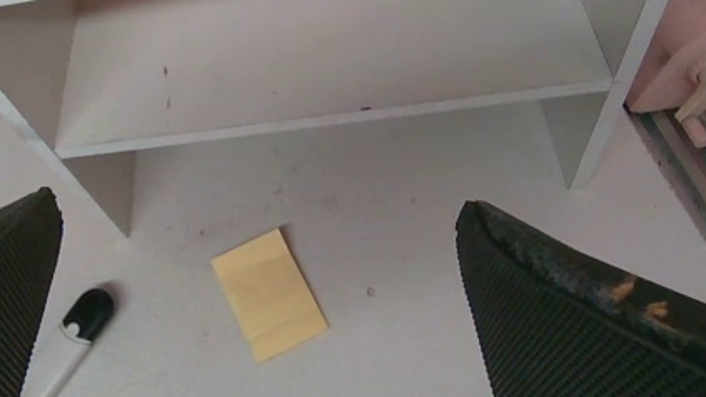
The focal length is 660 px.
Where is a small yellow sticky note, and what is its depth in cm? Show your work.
Pixel: (271, 296)
Edge pixels: (242, 243), (294, 346)
Size in the image = √((294 − 242)² + (346 − 243)²) = 115 px
Actual size ≈ 7.7 cm
Depth = focal length × actual size ÷ size in the image = 660 × 7.7 ÷ 115 = 44.2 cm
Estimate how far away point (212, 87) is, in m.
0.39
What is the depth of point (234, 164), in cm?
50.3
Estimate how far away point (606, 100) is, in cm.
35.6
